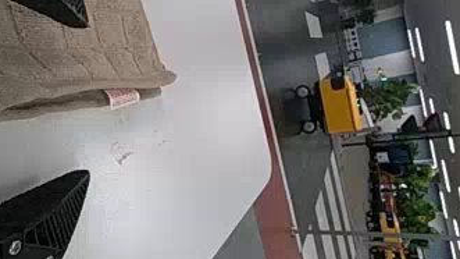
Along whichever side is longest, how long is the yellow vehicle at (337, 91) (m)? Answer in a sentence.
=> Along its longest axis, the yellow vehicle at (337, 91) measures 0.73 m.
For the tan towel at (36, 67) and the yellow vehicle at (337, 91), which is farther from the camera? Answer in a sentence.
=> Measured from the camera, the farther of the tan towel at (36, 67) and the yellow vehicle at (337, 91) is the yellow vehicle.
